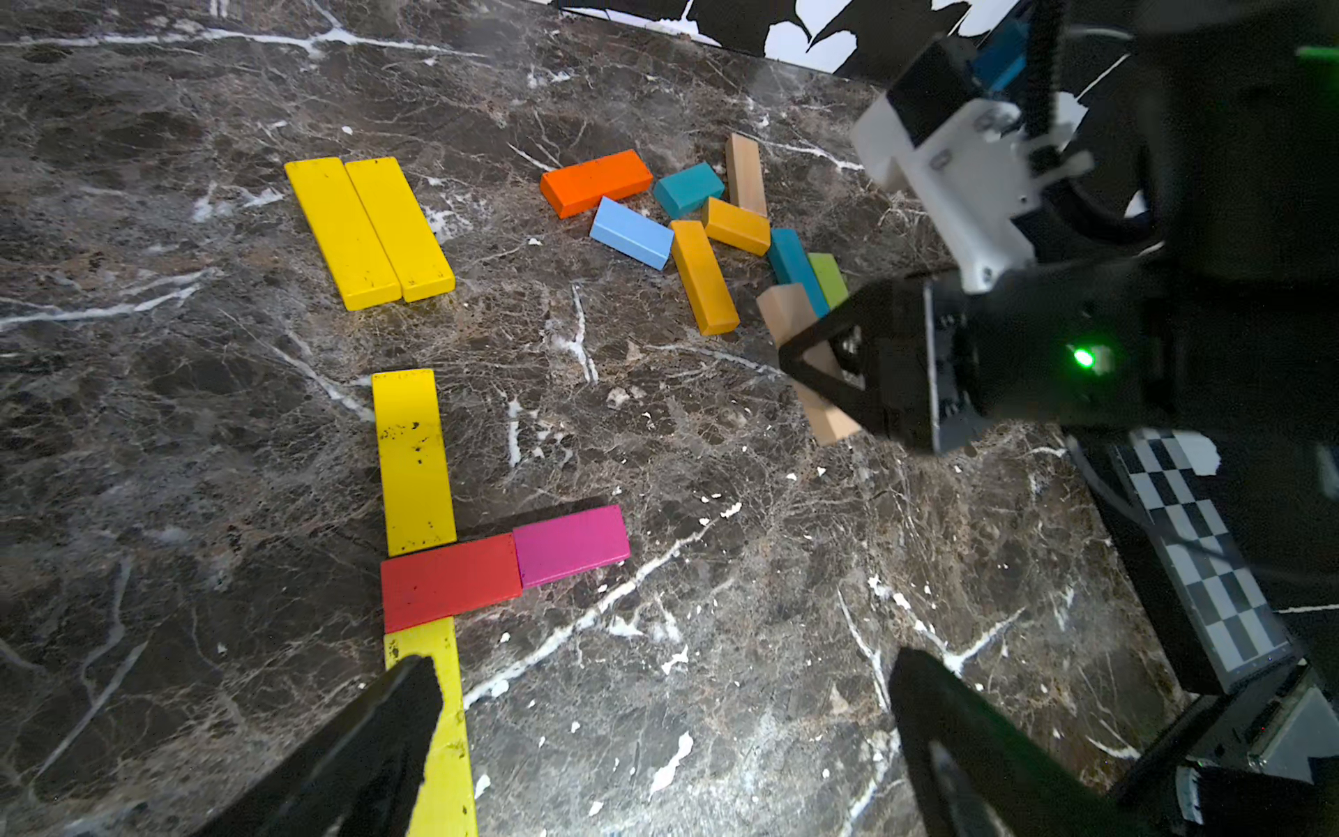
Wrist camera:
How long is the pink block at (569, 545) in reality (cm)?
5.8
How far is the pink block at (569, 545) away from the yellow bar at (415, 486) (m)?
0.081
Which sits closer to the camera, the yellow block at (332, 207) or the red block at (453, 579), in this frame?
red block
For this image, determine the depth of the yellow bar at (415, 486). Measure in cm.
23.3
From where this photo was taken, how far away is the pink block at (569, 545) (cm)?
24.9
